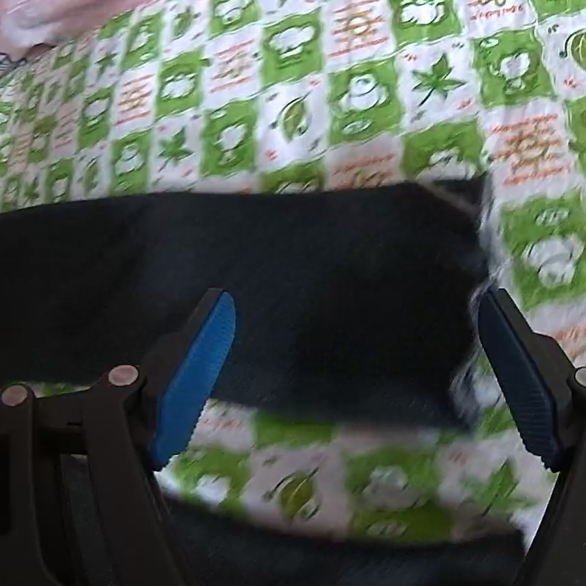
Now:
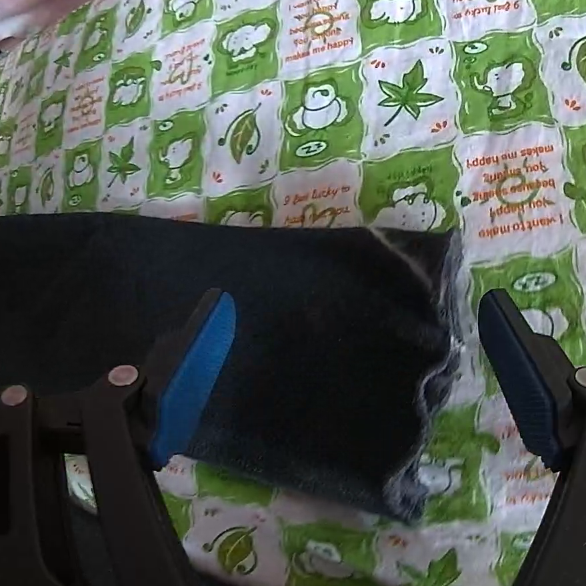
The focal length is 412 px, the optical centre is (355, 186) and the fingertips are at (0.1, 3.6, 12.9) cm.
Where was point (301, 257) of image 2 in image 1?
[352, 214]
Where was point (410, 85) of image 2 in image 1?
[438, 73]
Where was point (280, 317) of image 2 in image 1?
[332, 266]
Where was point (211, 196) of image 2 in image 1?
[266, 171]
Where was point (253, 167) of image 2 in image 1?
[304, 144]
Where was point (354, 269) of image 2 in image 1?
[402, 216]
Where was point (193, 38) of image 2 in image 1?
[242, 38]
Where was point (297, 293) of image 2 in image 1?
[348, 243]
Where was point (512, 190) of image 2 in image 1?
[527, 148]
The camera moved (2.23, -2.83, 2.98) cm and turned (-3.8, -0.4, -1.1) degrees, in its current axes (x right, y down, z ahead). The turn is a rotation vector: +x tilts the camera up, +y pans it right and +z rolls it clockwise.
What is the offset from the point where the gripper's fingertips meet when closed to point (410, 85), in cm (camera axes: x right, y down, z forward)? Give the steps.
Same point in image 1: (438, 73)
Lens distortion: too large to triangulate
Depth by eye: about 17.0 cm
Right of the camera = (x - centre x) * depth / focal length = (410 - 355) * 17.0 / 412 = 2.3 cm
Down from the camera = (y - centre y) * depth / focal length = (85 - 186) * 17.0 / 412 = -4.2 cm
From the fingertips = (right, down, depth) - fingertips = (2.3, -4.2, 17.0) - (0.1, 3.6, 12.9) = (2.2, -7.8, 4.1) cm
Between the fingers? no
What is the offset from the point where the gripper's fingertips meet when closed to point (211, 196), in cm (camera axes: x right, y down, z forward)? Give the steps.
Same point in image 1: (266, 171)
Lens distortion: too large to triangulate
Depth by eye: about 18.9 cm
Right of the camera: about -6.9 cm
Down from the camera: about 0.5 cm
From the fingertips = (right, down, depth) - fingertips = (-6.9, 0.5, 18.9) - (0.1, 3.6, 12.9) = (-7.0, -3.1, 6.0) cm
Between the fingers? no
